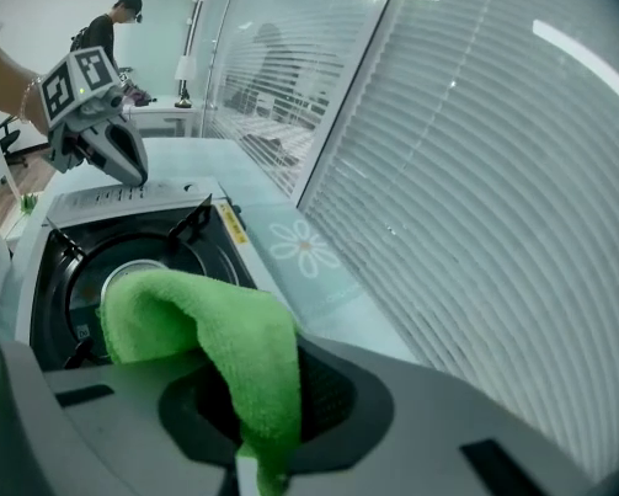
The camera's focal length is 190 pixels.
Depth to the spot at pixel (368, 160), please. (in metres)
Its depth is about 0.334 metres.
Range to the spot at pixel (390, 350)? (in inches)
Around 11.4 inches.
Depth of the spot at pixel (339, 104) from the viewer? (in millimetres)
Depth: 310 millimetres.
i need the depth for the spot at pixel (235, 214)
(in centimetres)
Roughly 23.5 centimetres.
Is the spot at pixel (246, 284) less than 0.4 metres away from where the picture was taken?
Yes.
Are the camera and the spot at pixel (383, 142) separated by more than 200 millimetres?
Yes.
